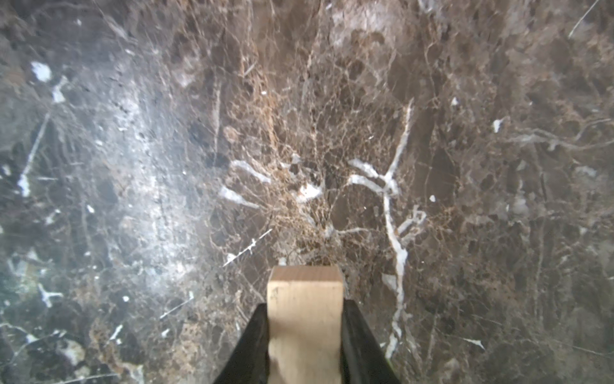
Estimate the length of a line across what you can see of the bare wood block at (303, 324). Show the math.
Actual span ~ 2.8 cm
Edges: (269, 324), (341, 324)
Span in pixels = 341 - 269 = 72 px
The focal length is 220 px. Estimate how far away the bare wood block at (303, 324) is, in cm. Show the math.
Depth = focal length * actual span / span in pixels = 220 * 2.8 / 72 = 8.6 cm
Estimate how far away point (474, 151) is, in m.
0.133
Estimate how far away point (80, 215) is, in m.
0.118
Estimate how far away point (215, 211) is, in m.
0.124
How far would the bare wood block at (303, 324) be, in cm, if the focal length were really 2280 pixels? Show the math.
Depth = focal length * actual span / span in pixels = 2280 * 2.8 / 72 = 88.7 cm
